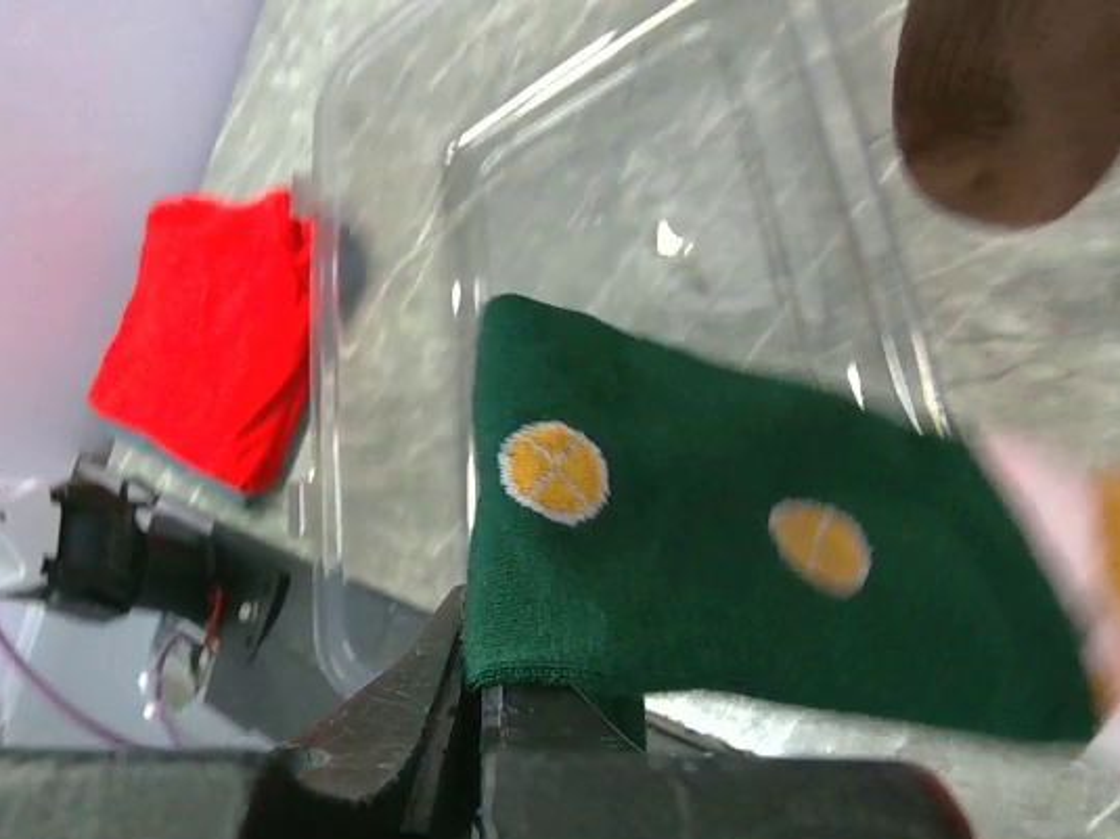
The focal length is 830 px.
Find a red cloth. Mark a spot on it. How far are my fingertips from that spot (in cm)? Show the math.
Where the fingertips would meet: at (487, 600), depth ≈ 14.9 cm
Red cloth: at (204, 367), depth ≈ 64.9 cm
Ahead = object depth - fingertip depth = 64.9 - 14.9 = 50.0 cm
Right of the fingertips ≈ -24.2 cm
Down from the fingertips ≈ -12.2 cm
Straight-line distance = √(ahead² + right² + down²) = √(50.0² + (-24.2)² + (-12.2)²) = 56.9 cm
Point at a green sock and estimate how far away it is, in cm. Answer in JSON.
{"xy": [606, 545], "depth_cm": 12.1}
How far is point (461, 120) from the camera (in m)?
0.593
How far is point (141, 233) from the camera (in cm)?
83.7
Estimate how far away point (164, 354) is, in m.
0.686
